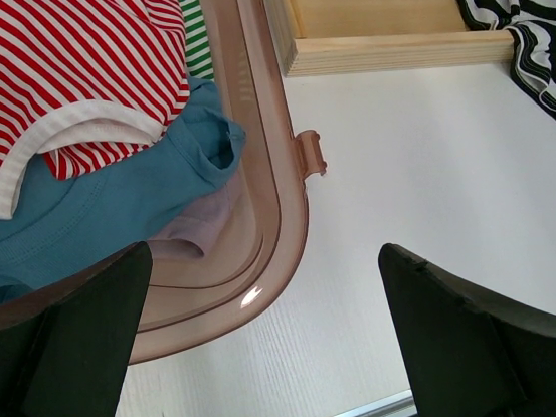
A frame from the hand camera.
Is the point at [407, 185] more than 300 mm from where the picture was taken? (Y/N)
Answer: Y.
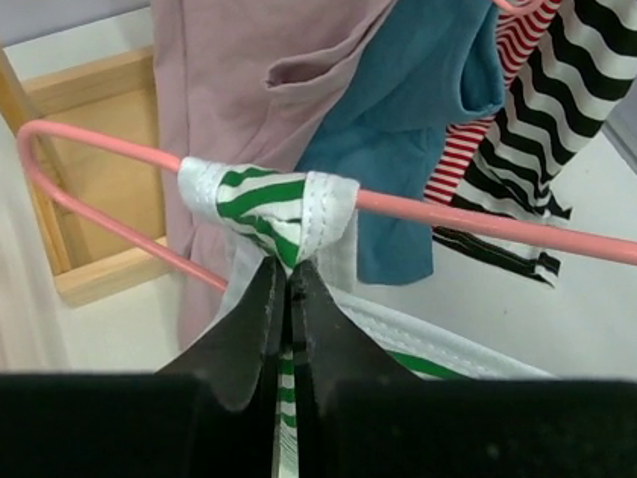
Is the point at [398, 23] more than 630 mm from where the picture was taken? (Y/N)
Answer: N.
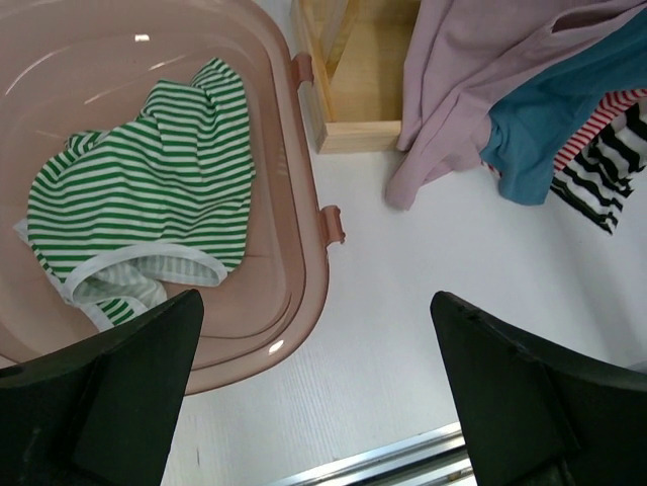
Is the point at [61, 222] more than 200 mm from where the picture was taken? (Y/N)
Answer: Y.
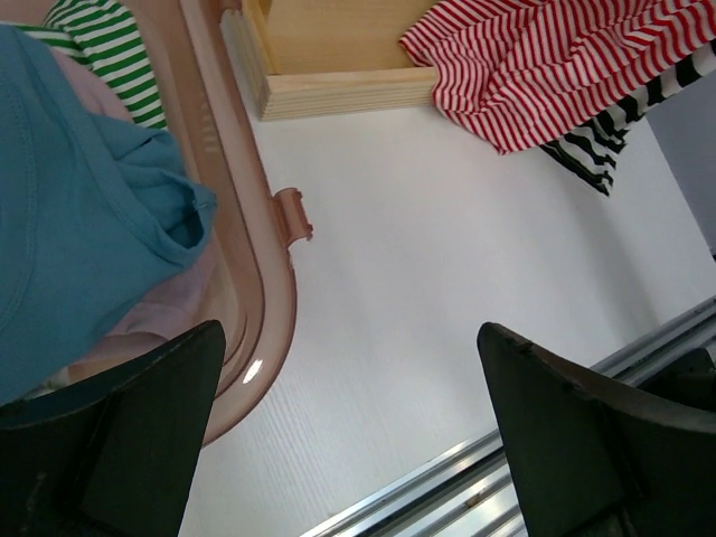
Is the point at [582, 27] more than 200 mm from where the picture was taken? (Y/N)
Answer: Y.
